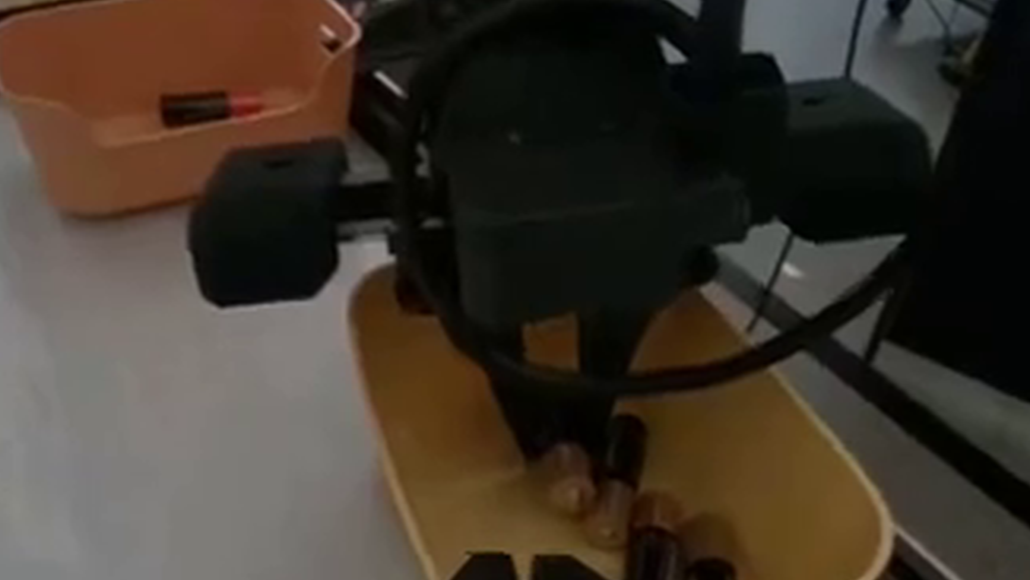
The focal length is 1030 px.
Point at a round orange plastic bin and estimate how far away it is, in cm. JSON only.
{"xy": [251, 36], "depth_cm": 50.6}
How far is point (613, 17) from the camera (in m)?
0.228
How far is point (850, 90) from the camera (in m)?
0.278
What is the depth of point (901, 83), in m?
2.366
